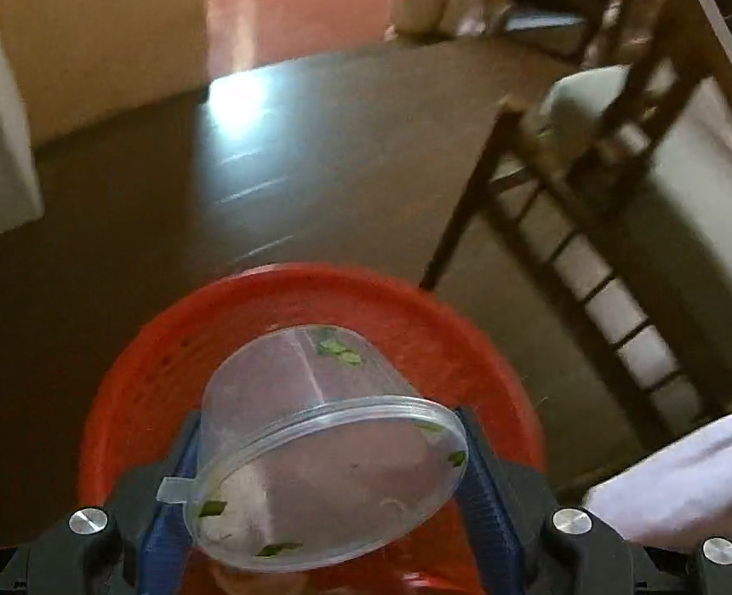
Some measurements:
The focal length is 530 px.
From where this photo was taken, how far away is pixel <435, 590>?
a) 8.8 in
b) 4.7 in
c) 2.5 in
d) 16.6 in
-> a
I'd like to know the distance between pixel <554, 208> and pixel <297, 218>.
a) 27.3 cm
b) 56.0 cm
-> b
